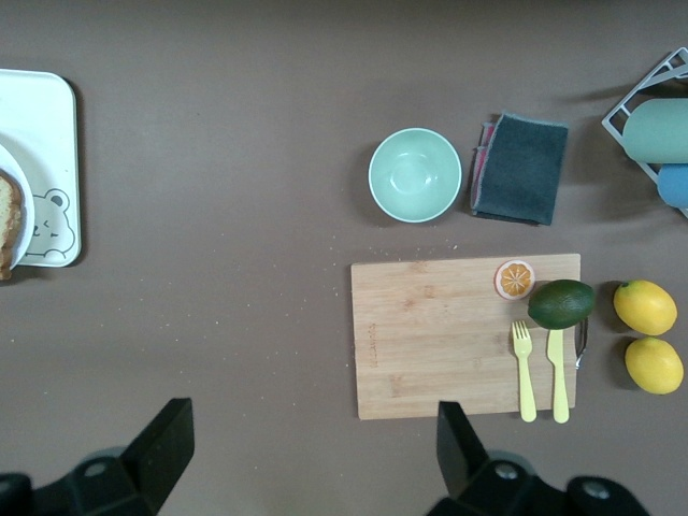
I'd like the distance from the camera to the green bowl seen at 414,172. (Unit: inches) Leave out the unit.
22.5
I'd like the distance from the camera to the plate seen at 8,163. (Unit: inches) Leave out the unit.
22.2
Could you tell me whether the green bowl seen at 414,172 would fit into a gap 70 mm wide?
No.
